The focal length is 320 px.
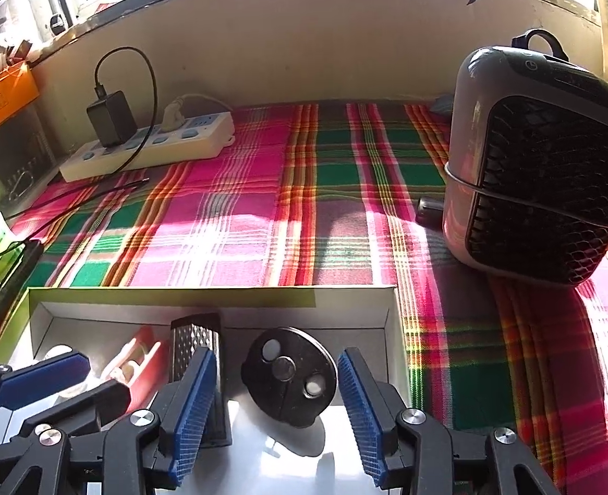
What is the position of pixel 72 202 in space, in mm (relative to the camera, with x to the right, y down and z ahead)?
(-283, -62, 319)

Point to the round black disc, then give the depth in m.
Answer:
[289, 376], 0.132 m

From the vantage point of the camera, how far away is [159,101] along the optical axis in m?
0.416

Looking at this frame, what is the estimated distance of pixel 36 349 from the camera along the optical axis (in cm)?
16.5

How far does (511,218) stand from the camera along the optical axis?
0.470 feet

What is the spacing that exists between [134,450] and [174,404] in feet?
0.075

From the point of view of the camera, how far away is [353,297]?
14.7cm

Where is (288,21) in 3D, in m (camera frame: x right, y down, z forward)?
(-0.013, -0.293, 0.340)

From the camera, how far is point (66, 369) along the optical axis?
0.119m

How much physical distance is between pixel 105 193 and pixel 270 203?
0.623ft

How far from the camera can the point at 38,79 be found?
0.357 meters

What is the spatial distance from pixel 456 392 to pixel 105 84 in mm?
570

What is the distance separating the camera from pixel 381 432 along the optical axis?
70mm

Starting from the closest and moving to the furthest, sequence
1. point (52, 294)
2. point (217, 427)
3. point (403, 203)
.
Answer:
point (217, 427) → point (52, 294) → point (403, 203)

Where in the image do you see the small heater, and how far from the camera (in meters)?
(543, 180), 0.122 meters

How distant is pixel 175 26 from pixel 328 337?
43.9 cm

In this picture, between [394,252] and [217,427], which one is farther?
[394,252]

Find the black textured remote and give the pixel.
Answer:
[195,342]

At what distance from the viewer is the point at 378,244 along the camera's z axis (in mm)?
210

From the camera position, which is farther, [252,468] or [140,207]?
[140,207]
